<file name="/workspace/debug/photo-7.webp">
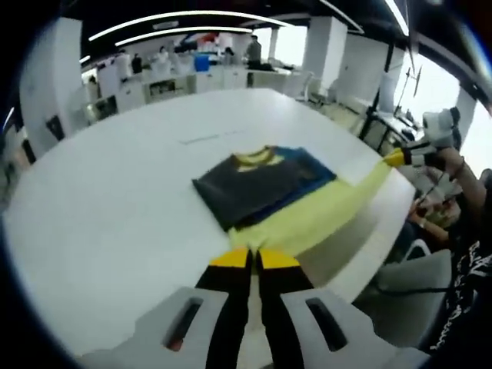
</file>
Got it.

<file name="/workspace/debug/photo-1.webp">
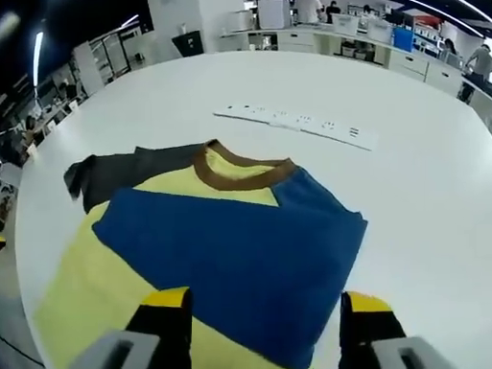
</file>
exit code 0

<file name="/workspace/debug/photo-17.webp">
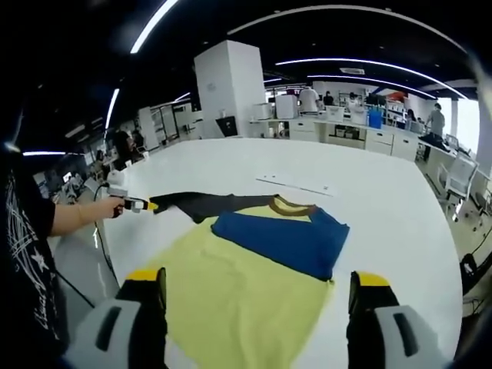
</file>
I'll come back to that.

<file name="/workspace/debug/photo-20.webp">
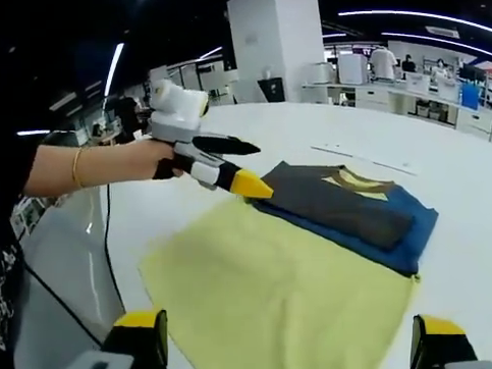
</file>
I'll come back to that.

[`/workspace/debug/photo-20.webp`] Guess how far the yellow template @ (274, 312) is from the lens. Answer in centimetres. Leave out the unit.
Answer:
20.4
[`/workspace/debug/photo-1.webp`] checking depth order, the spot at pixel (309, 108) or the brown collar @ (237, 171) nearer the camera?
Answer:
brown collar @ (237, 171)
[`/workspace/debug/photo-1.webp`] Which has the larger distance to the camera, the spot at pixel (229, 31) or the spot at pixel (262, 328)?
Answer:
spot at pixel (229, 31)
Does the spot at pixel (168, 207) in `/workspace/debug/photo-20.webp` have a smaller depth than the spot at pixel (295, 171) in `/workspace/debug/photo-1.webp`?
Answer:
no
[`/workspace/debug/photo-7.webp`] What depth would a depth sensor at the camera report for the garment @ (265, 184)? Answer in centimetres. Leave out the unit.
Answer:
36.6
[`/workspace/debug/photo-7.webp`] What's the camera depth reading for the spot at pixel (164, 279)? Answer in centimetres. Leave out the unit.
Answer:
20.0
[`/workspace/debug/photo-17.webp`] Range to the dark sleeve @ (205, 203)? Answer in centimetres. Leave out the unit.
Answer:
49.9
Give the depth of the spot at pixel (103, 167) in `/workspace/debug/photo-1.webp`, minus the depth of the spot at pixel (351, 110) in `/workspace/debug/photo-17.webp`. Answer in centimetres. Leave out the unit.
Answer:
-141.5
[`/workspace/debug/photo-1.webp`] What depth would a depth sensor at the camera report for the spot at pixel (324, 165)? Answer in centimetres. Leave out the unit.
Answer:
23.9
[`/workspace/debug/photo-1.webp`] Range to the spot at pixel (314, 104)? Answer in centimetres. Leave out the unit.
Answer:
35.1
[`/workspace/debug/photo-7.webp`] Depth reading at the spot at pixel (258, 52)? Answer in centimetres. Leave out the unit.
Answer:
363.1
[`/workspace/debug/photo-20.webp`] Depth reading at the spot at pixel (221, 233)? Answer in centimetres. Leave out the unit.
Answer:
34.5
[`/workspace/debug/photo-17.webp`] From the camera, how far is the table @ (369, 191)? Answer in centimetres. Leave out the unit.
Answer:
43.9
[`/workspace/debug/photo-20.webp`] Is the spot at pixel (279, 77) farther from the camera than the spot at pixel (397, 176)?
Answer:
yes
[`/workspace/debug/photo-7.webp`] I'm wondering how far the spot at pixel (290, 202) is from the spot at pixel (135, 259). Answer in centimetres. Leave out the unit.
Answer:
33.4
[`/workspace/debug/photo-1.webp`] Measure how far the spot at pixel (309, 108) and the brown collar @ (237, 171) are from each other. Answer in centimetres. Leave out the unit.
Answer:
20.2
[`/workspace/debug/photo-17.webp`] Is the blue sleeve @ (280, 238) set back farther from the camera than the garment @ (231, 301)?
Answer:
yes
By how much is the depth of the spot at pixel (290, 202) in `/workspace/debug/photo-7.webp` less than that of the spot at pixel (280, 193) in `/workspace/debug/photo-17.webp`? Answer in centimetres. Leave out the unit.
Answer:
15.8
